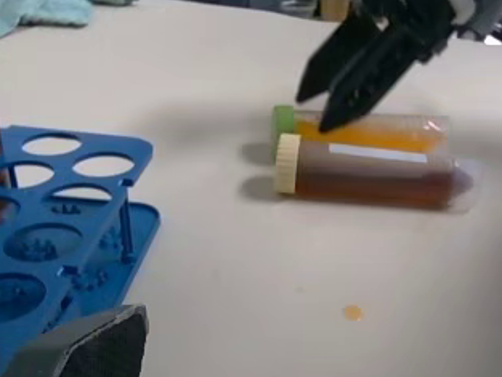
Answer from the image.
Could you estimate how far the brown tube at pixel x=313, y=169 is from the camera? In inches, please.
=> 14.3 in.
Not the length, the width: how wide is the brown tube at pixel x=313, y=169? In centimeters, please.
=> 3.0 cm.
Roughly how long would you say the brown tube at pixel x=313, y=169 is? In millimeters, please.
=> 119 mm.
